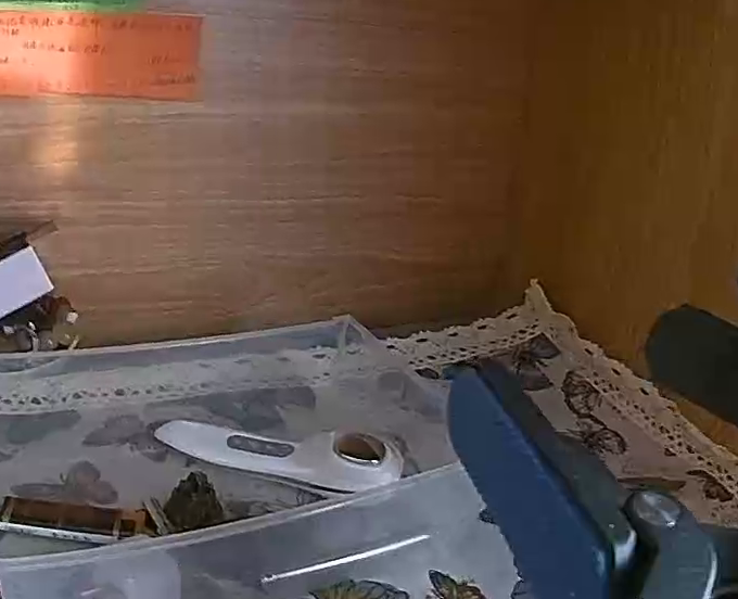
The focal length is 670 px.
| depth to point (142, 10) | 0.418m. |
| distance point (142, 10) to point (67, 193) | 0.148m. |
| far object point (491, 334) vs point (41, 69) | Point (491, 334). |
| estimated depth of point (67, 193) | 0.450m. |
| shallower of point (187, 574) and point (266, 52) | Point (187, 574). |
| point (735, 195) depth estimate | 0.425m. |
